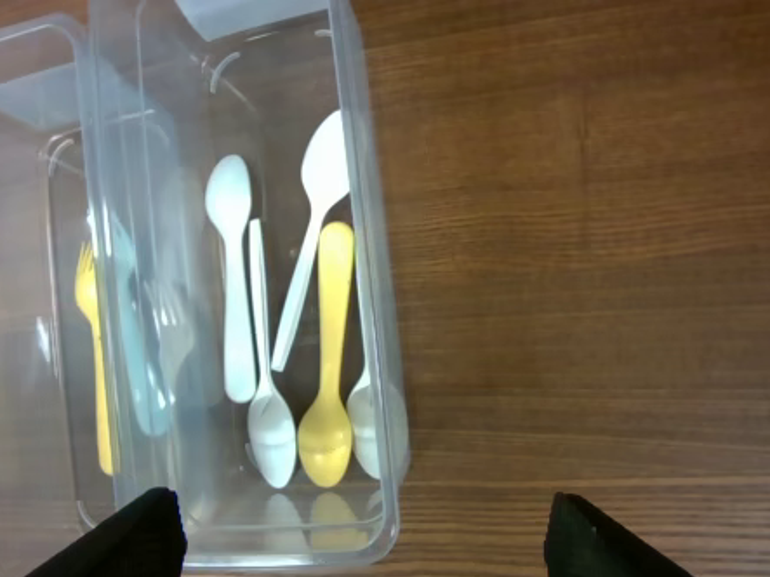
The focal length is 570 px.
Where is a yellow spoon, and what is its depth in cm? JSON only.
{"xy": [324, 428], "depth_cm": 33.8}
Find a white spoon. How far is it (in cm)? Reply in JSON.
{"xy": [226, 188], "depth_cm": 36.6}
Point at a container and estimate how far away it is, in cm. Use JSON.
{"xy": [65, 129], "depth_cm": 39.5}
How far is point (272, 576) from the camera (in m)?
0.358
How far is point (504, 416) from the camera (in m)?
0.328
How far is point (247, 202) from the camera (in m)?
0.364
